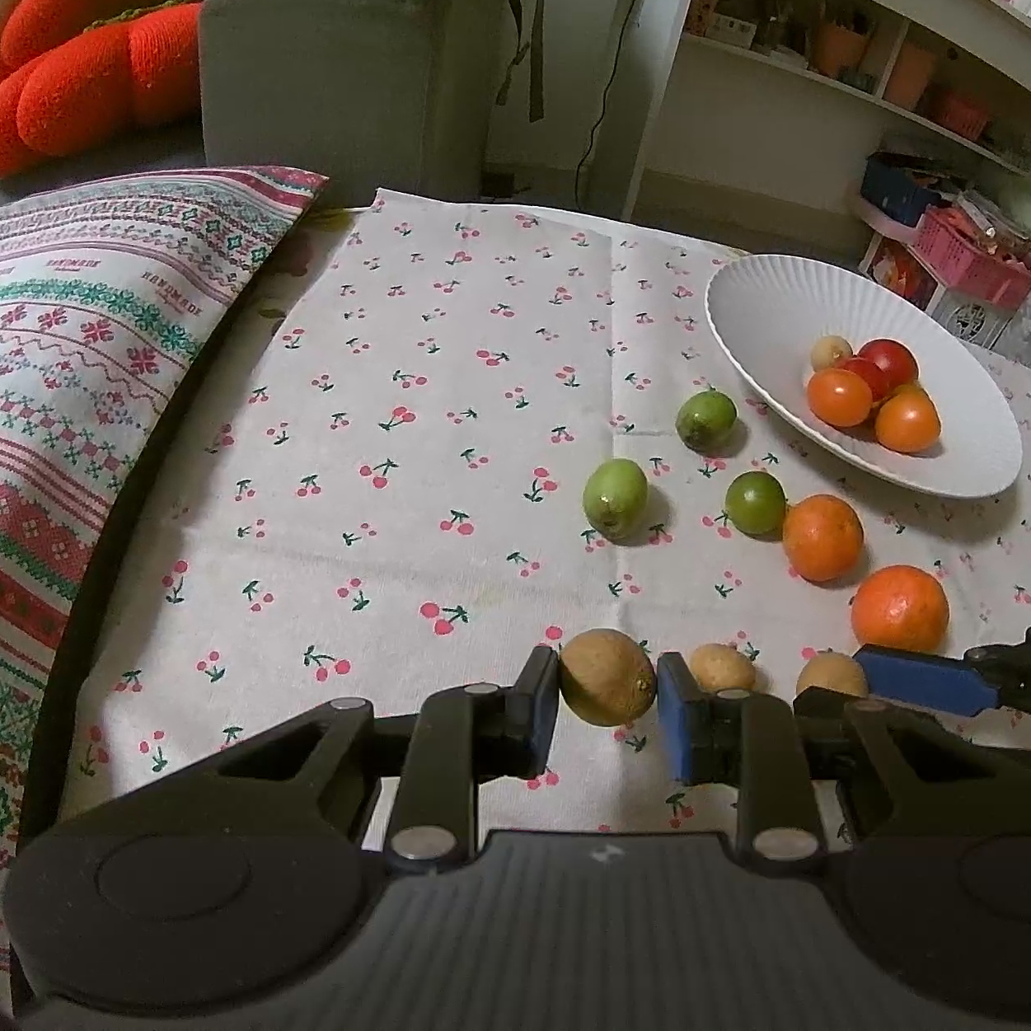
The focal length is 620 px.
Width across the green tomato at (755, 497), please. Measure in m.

0.028 m

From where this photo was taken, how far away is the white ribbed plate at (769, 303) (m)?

0.354 m

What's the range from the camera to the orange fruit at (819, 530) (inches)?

9.7 in

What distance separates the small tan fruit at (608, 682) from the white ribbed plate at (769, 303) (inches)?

11.5 in

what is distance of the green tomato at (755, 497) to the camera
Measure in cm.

26.2 cm

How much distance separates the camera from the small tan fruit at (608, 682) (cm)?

14.3 cm

